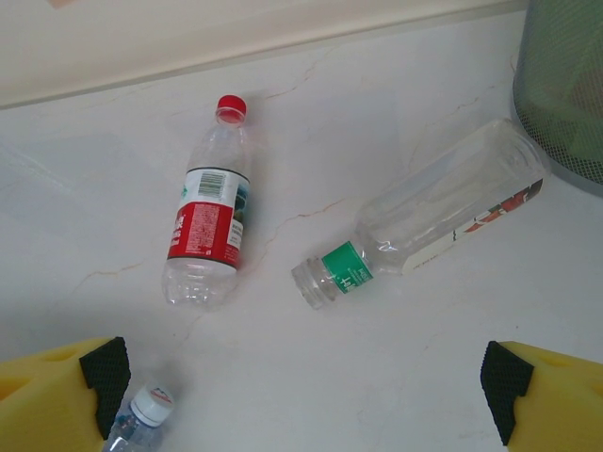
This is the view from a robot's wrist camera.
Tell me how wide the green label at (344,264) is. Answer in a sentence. The span of the green label at (344,264) from edge to edge is 2.6 cm.
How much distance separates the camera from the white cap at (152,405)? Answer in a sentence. Looking through the camera, the white cap at (152,405) is about 31.7 cm away.
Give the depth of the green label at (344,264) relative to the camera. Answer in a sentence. The distance from the camera to the green label at (344,264) is 28.5 cm.
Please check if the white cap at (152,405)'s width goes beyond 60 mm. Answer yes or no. no
